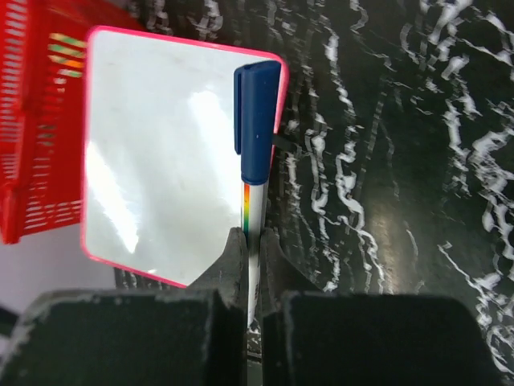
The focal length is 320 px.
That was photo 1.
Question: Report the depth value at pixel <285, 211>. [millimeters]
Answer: 430 millimetres.

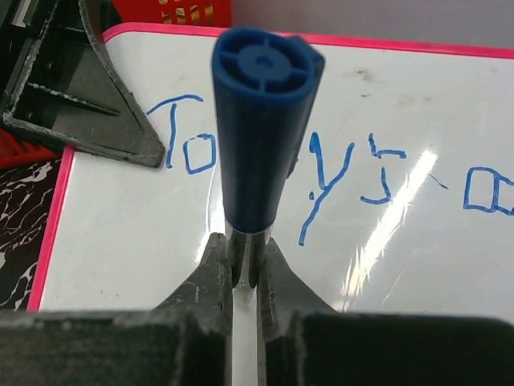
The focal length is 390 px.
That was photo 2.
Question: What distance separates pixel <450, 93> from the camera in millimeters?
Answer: Pixel <450, 93> sits about 206 millimetres away.

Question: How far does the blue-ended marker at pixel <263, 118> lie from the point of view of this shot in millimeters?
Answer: I'd say 51 millimetres.

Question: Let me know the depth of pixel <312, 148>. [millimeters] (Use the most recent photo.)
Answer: Maybe 199 millimetres.

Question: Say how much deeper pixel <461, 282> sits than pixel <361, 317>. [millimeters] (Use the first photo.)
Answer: Just about 259 millimetres.

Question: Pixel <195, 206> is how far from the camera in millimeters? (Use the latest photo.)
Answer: 194 millimetres or so.

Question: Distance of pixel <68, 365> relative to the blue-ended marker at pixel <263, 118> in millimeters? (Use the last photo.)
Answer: The distance is about 35 millimetres.

